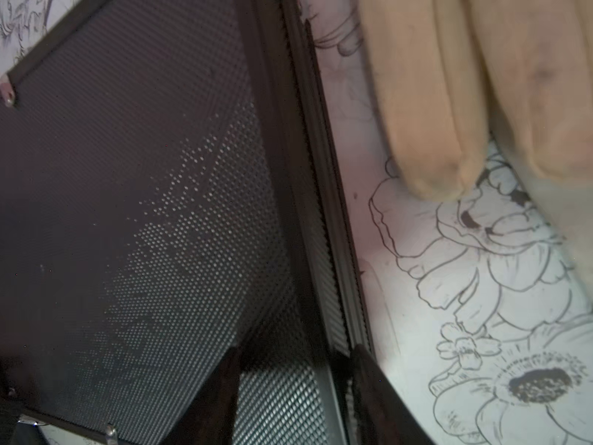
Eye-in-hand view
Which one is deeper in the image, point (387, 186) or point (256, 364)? point (387, 186)
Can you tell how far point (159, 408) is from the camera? 0.127 m
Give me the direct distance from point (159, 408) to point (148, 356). 0.027 m
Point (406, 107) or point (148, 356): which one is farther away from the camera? point (148, 356)
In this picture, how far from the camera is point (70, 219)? 0.130 m
